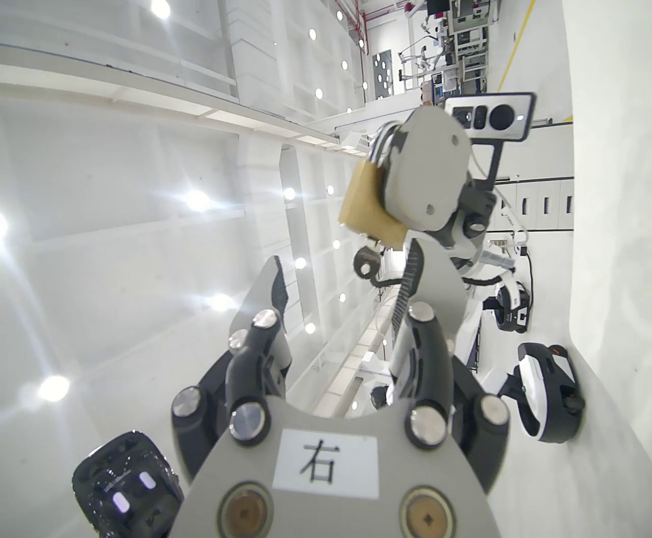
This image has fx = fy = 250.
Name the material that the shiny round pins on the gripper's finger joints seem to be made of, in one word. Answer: Metal
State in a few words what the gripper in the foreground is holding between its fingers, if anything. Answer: Nothing; its jaws are open
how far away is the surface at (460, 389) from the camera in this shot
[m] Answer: Looks like 0.07 meters.
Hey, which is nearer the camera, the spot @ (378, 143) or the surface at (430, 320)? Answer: The nearer one is the surface at (430, 320).
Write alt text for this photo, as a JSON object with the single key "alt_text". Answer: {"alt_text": "Sideways view from a robot's wrist camera, showing an open two-fingered gripper with a white label, other robotic equipment, and a bright white room with many ceiling lights."}
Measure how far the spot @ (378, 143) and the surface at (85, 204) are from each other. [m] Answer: I'd say 3.09 meters.
